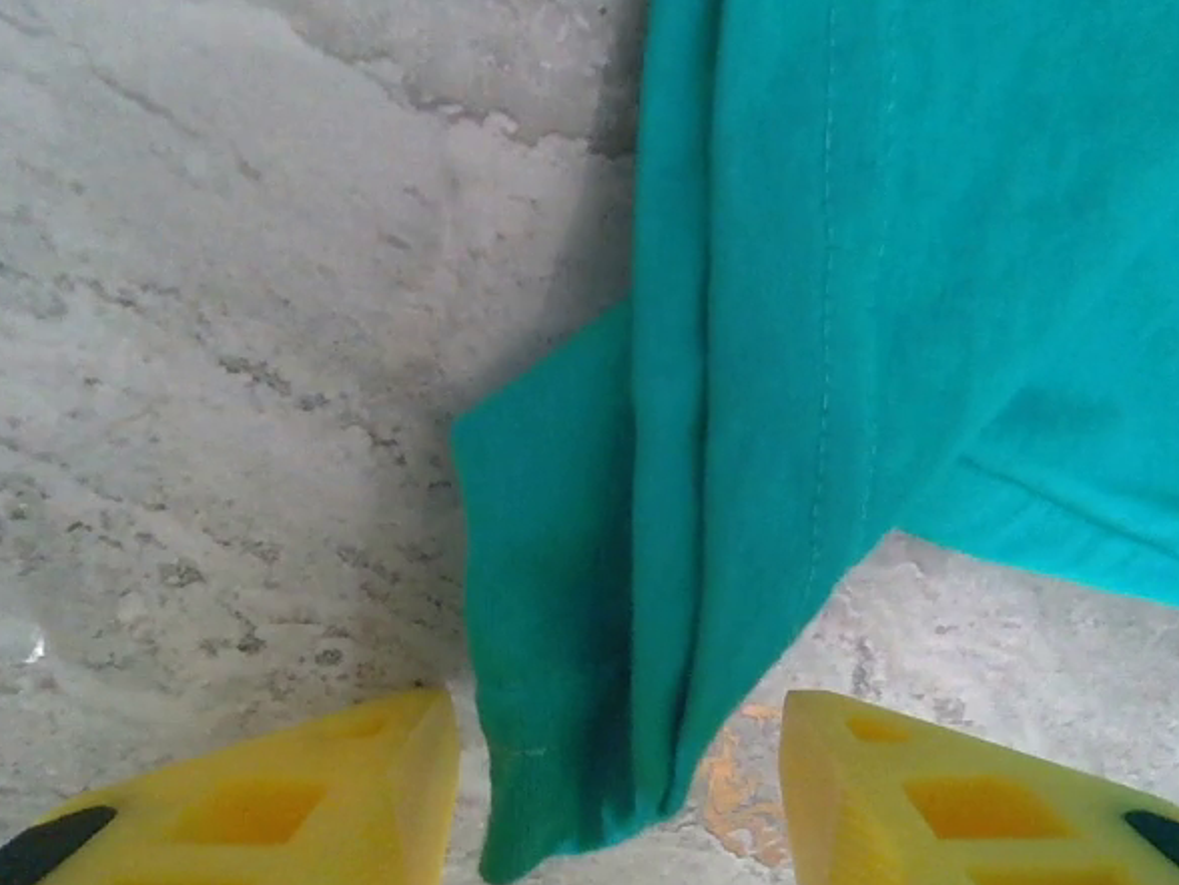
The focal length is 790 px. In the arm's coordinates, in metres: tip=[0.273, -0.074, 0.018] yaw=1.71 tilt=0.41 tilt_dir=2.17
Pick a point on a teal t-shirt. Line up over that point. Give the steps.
Teal t-shirt: at (616, 639)
Spot straight below the gripper: (616, 735)
Offset right in the picture ~ 0.002 m
Offset up in the picture ~ 0.011 m
Picture right, in the arm's axes = (cos(yaw), sin(yaw)) = (cos(1.71), sin(1.71)) = (-0.139, 0.990)
Picture up, in the arm's axes = (-sin(yaw), cos(yaw)) = (-0.990, -0.139)
Move = offset right * picture right + offset up * picture up = 0.002 * (-0.139, 0.990) + 0.011 * (-0.990, -0.139) = (-0.011, 0.000) m
Goal = tip + move = (0.273, -0.074) + (-0.011, 0.000) = (0.262, -0.074) m
Distance to move = sqrt((-0.011)**2 + 0.000**2) = 0.011 m
Lined up to begin with (within 0.02 m)? 0.011 < 0.02, so yes
